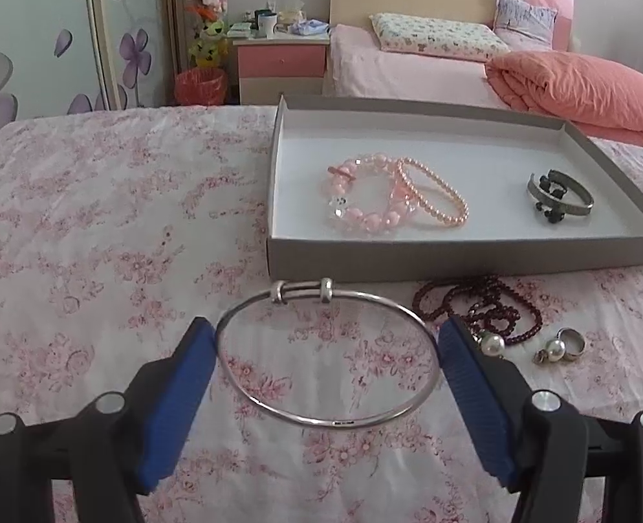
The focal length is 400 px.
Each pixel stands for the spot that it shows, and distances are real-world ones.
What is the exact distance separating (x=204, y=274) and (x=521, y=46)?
2121mm

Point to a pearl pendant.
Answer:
[490,345]

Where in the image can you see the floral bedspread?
(39, 256)

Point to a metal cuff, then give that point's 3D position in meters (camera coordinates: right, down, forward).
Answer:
(560, 191), at (0.207, -0.056, 0.296)

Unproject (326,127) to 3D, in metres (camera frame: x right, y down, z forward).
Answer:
(0.005, -0.127, 0.363)

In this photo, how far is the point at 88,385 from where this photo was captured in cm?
17.3

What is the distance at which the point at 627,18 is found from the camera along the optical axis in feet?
5.63

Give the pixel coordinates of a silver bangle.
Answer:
(326,360)

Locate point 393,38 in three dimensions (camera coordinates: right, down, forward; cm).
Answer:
(31.6, -96.9, 152.4)

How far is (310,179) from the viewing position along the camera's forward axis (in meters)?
0.31

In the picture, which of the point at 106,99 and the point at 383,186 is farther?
the point at 106,99

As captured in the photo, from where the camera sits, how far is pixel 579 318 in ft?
0.71

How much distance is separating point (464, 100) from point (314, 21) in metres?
1.03

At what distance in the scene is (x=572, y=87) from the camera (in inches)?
37.59

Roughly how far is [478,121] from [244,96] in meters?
1.71

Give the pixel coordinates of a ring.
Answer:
[570,342]

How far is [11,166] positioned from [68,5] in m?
1.05

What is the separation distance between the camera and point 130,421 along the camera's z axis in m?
0.07

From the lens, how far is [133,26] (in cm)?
136.9

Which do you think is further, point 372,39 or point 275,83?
point 275,83

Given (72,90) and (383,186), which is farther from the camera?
(72,90)

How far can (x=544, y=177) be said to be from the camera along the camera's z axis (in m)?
0.32
